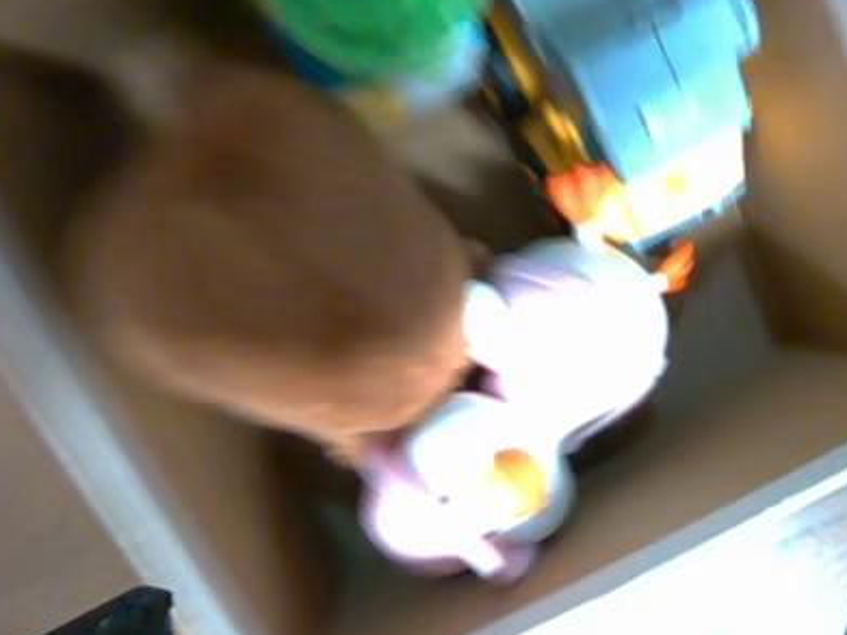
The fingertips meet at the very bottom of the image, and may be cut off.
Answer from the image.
Given the gripper's current pointing direction, how far ahead of the fingertips is the pink-and-white duck toy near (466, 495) (m)?

0.076

